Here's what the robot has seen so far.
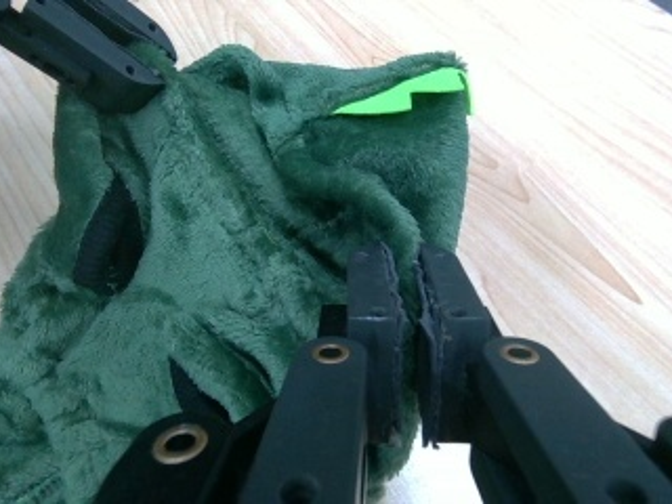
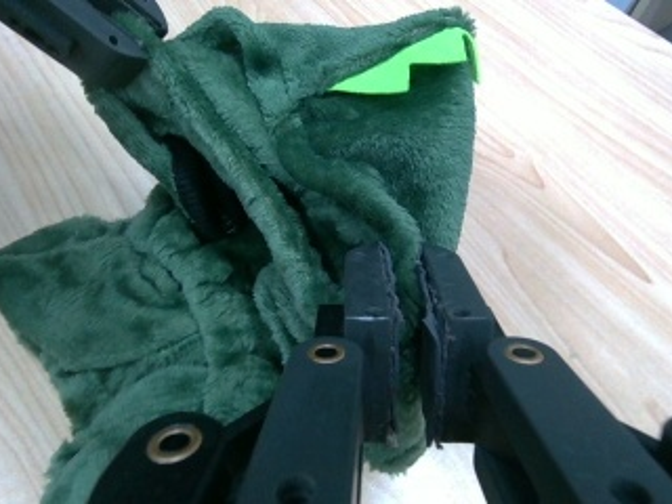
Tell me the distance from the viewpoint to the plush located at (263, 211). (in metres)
approximately 0.121 m
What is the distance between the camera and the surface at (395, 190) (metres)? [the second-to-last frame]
approximately 0.118 m
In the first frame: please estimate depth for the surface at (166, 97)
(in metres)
approximately 0.143 m
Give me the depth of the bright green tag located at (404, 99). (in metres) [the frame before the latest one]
approximately 0.125 m
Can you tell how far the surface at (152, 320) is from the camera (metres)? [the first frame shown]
approximately 0.128 m
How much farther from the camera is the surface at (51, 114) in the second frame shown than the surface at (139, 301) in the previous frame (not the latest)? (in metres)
0.126 m
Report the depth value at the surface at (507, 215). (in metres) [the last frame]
approximately 0.237 m
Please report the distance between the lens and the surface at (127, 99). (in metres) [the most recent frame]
approximately 0.159 m
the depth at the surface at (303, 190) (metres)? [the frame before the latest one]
approximately 0.126 m
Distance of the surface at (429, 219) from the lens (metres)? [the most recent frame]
approximately 0.115 m
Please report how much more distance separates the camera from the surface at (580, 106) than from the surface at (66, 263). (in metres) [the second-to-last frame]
approximately 0.110 m
